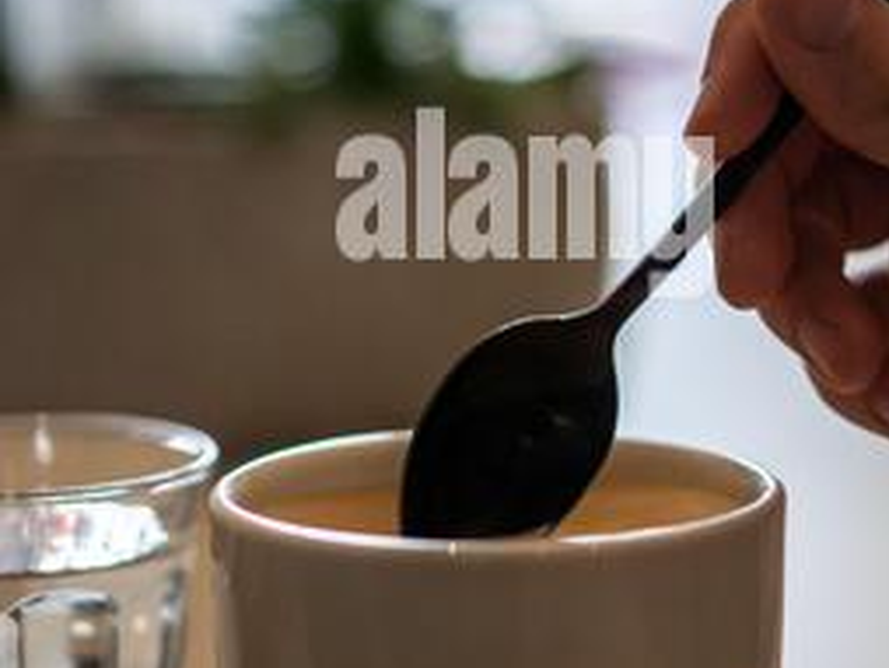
Of the cup rim at (498, 543) and the spoon handle at (789, 110), which sits deeper in the scene? It would be the spoon handle.
Estimate the physical length of the cup rim at (498, 543) from the picture. No need to be exact. Roughly 3 inches at its longest.
What's the distance to the spoon at (565, 365) from the camera position? No need to be exact. Roughly 21 inches.
